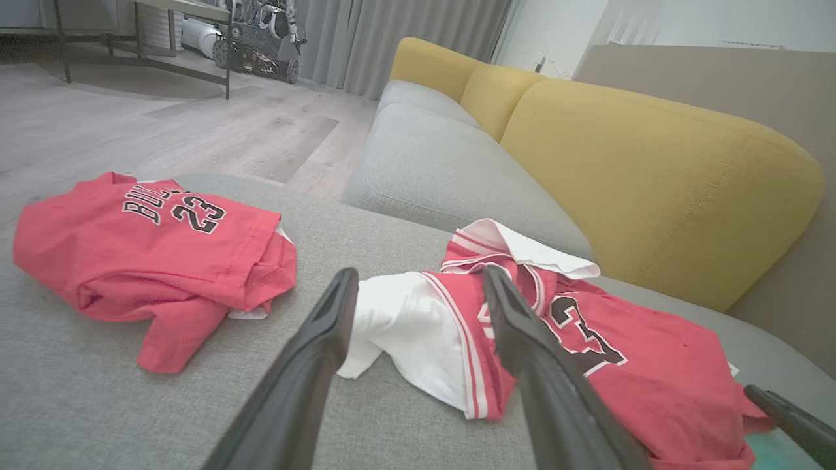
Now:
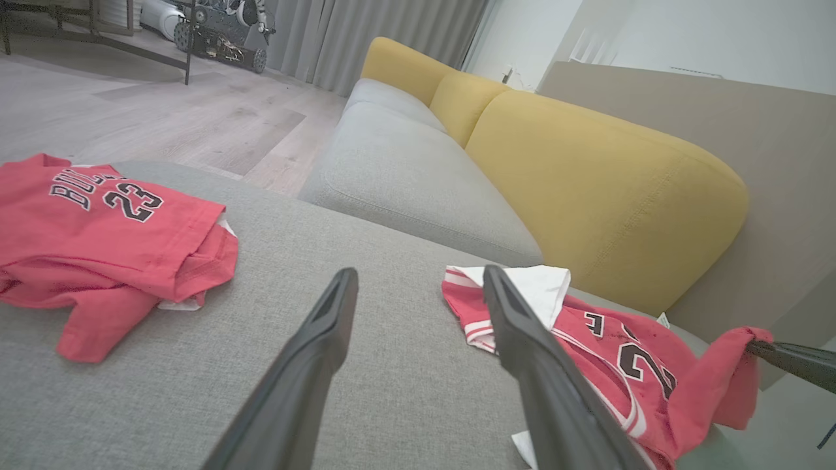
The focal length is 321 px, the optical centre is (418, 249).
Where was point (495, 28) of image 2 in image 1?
[524, 17]
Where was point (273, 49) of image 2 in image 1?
[305, 58]
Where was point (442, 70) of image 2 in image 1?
[471, 64]
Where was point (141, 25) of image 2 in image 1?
[182, 45]
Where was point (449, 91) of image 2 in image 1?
[479, 85]
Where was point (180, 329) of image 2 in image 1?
[250, 338]
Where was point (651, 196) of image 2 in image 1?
[714, 182]
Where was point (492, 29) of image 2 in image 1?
[521, 18]
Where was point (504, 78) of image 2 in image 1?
[537, 67]
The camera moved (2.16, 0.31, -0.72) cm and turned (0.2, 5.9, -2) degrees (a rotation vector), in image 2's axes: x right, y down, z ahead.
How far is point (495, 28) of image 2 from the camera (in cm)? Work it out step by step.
Same point in image 1: (524, 17)
Lens distortion: small
Corrected for the turn = (524, 17) rotated by (-0.2, -5.9, 2) degrees = (496, 29)
Shift in x = 496 - 495 = 1 px, too small to triangulate
Depth by eye ≈ 266.0 cm
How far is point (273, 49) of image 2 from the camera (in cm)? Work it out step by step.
Same point in image 1: (305, 58)
Lens distortion: small
Corrected for the turn = (305, 58) rotated by (-0.2, -5.9, 2) degrees = (274, 47)
Shift in y = 47 - 49 = -2 px, too small to triangulate
Depth by eye ≈ 308.2 cm
